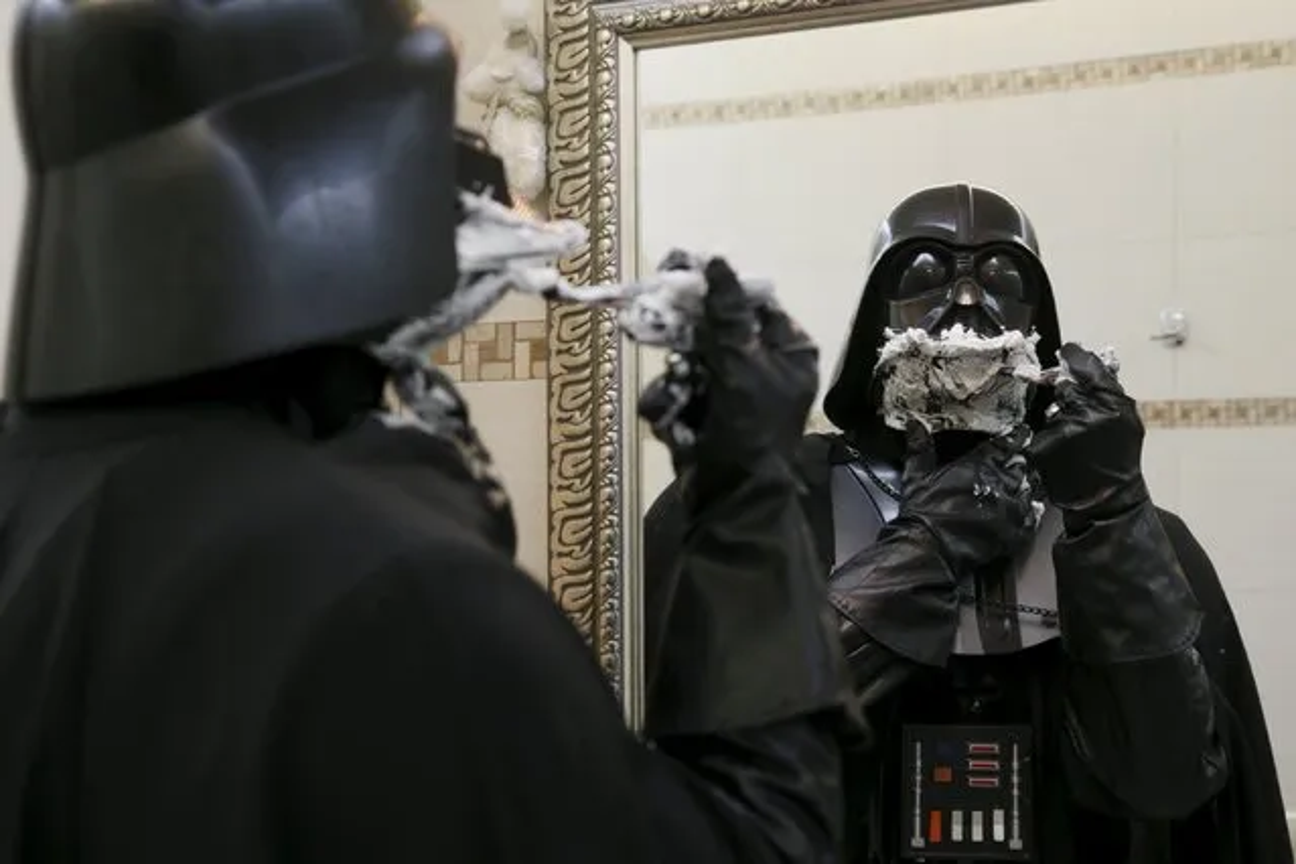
<question>Of pixel (913, 609) and pixel (179, 615), which one is farther from the camera?</question>
<answer>pixel (913, 609)</answer>
<question>Estimate the distance between the camera and the black glove @ (743, 536). Answer in feet. Leave out the unit.</question>
<answer>4.9</answer>
<question>Is pixel (74, 601) less than 2 ft from the camera? Answer yes or no.</question>
<answer>no</answer>
<question>Distance of pixel (179, 615) relative to the black glove @ (743, 536) in feet? Leave out the unit.</question>
<answer>1.3</answer>
<question>Measure how far pixel (913, 609) and pixel (149, 451) are from each other. Answer in feet. Leave out the unit.</question>
<answer>3.2</answer>
<question>Camera distance of pixel (149, 451) in feet? Leave out the unit.</question>
<answer>4.6</answer>
